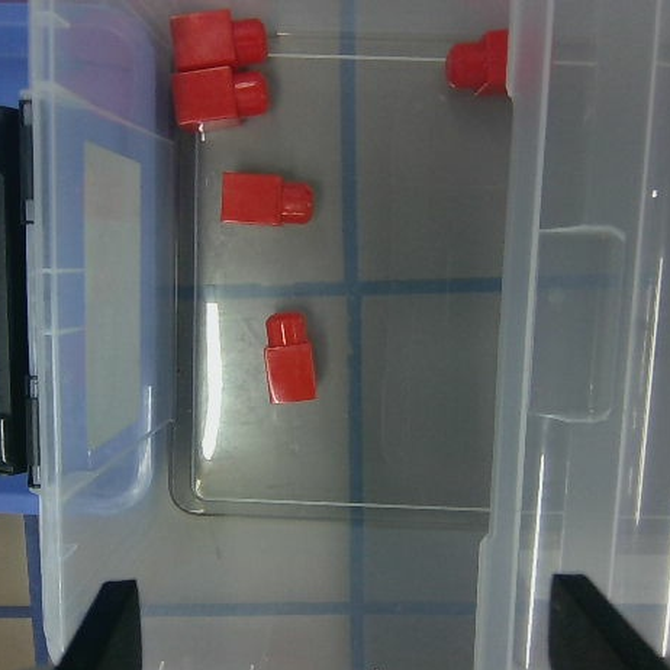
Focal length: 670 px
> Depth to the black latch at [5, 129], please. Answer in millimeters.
308 millimetres
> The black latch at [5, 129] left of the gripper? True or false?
True
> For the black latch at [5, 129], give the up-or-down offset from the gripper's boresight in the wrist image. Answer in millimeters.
Up by 141 millimetres
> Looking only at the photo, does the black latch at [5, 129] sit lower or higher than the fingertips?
Higher
